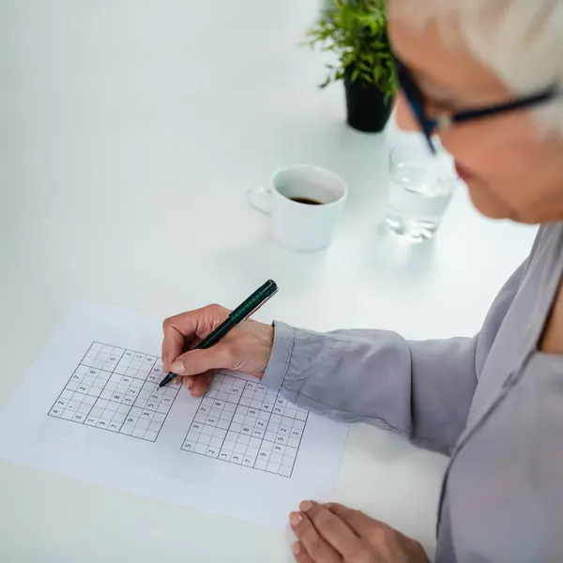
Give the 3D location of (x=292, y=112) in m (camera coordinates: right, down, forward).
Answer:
(0.02, -0.36, 1.29)

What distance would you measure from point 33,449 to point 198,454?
17 cm

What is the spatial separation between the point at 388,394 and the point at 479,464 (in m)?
0.16

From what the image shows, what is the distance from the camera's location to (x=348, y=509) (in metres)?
0.63

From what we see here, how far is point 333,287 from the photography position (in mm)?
914

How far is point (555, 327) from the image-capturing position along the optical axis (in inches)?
22.8

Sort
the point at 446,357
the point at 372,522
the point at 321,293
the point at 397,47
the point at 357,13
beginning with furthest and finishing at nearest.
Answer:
the point at 357,13
the point at 321,293
the point at 446,357
the point at 372,522
the point at 397,47

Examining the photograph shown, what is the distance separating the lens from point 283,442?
69 centimetres

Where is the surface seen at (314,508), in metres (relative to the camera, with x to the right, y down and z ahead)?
(0.03, 0.23, 0.62)

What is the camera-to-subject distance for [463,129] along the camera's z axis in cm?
46

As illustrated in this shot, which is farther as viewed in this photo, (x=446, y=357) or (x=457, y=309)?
(x=457, y=309)

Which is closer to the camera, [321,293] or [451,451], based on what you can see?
[451,451]

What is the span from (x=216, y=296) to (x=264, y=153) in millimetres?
400

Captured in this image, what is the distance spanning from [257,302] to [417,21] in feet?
1.28

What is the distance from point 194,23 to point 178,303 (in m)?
0.97

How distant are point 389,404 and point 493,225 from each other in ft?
1.65

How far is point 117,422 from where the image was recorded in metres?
0.68

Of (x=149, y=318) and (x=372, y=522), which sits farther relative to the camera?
(x=149, y=318)

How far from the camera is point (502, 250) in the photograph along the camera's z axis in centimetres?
104

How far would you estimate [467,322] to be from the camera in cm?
89

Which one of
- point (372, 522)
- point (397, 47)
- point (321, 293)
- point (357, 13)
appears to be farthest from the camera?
point (357, 13)

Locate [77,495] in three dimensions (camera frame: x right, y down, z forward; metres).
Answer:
(-0.21, 0.22, 0.62)

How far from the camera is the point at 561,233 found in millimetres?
605
